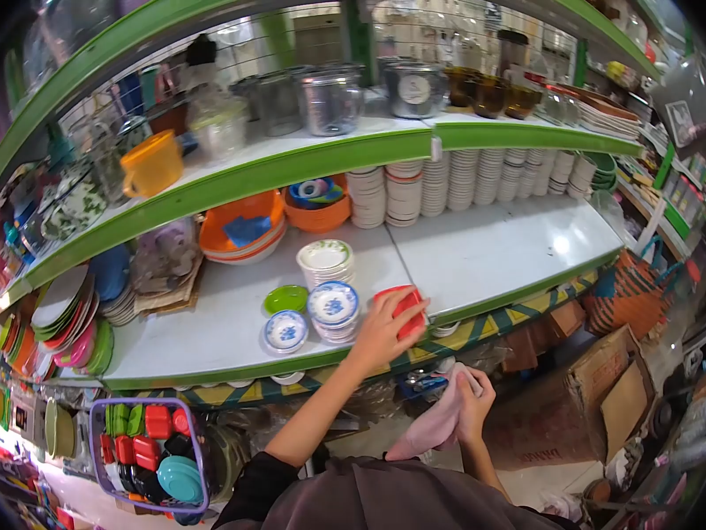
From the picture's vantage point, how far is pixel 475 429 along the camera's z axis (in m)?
0.351

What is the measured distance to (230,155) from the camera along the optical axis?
1.069ft

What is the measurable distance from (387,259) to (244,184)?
0.423 m

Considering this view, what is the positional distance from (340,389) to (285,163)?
1.091 feet

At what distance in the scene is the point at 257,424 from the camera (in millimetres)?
709

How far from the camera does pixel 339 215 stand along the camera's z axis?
67.3 cm

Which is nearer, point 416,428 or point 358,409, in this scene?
point 416,428

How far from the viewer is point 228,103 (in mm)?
297

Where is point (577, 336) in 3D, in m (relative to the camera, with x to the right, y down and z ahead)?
(0.843, 0.266, 0.731)

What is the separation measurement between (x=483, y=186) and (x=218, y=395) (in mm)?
936

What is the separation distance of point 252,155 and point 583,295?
1101 millimetres

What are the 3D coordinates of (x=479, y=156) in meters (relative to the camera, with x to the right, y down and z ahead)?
(0.337, -0.290, 0.628)

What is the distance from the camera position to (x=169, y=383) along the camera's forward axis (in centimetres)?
51.2

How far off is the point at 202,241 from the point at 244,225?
126mm

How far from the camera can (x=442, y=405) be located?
40.8 centimetres

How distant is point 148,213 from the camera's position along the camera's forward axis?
0.971 feet

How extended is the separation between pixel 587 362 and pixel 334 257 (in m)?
0.746

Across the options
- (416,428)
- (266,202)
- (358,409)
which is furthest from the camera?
(358,409)

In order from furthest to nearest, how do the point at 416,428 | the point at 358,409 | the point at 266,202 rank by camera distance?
the point at 358,409
the point at 266,202
the point at 416,428

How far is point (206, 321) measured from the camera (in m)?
0.576

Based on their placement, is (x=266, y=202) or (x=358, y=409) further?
(x=358, y=409)

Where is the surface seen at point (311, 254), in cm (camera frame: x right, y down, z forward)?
(-7.9, -2.0, 51.1)
